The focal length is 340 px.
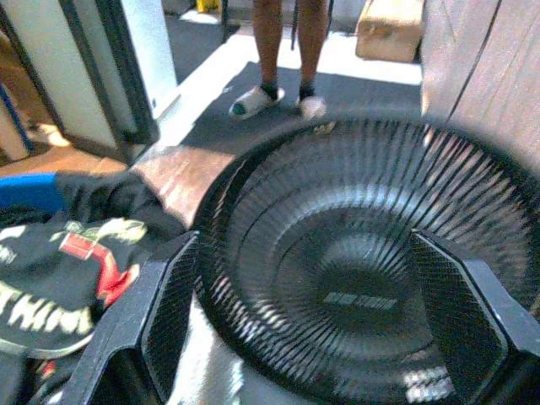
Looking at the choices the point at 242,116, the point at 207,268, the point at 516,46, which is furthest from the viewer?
the point at 242,116

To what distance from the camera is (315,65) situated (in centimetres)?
120.5

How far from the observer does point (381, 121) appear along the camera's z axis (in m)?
0.237

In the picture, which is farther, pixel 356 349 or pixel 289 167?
pixel 356 349

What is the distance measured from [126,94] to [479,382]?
1.151m

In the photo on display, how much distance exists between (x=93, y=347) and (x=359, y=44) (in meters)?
1.722

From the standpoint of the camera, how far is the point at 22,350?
0.719 ft

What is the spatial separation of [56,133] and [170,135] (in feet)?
1.336

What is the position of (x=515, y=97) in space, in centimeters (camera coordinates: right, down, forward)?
(42.4, -17.8, 57.7)

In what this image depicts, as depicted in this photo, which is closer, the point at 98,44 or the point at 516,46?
the point at 516,46

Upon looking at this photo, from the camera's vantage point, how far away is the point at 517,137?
55.1cm

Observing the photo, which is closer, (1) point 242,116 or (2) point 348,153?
(2) point 348,153

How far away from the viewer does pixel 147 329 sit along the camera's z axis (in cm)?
7.1

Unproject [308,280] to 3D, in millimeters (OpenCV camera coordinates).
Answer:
(38, 73, 318)

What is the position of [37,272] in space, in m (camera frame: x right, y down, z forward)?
(-0.157, 0.049, 0.235)

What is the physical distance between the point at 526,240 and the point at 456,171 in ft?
0.249

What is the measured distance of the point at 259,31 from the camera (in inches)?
45.01

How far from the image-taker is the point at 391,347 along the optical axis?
329mm

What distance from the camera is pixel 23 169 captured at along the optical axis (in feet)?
3.661

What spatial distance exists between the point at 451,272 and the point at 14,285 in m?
0.266

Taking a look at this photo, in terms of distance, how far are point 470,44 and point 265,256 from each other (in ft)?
2.810

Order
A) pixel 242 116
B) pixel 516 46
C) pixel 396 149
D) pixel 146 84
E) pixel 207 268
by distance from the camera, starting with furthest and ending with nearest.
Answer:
1. pixel 242 116
2. pixel 146 84
3. pixel 516 46
4. pixel 207 268
5. pixel 396 149

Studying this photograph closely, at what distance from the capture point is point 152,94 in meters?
1.112
